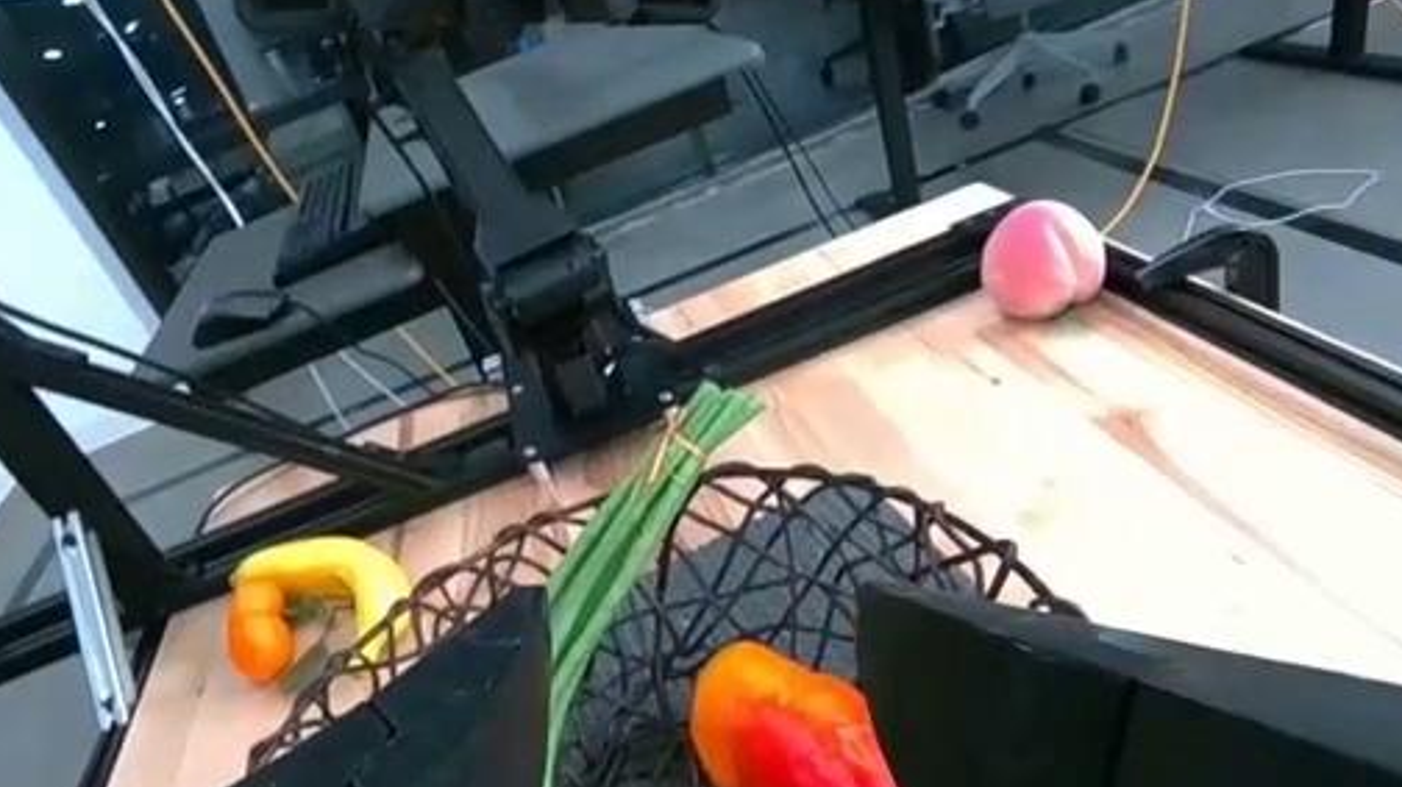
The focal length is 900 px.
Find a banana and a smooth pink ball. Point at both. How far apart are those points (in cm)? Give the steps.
Banana: at (321, 565), depth ≈ 61.5 cm
Smooth pink ball: at (1044, 243), depth ≈ 59.4 cm
Difference in the image plane ≈ 53.2 cm
Depth difference = 61.5 − 59.4 = 2.1 cm
Distance = √(difference in the image plane² + depth difference²) = √(53.2² + 2.1²) = 53.2 cm
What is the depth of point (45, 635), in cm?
70.3
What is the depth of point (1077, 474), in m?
0.489
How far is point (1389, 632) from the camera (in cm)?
35.9
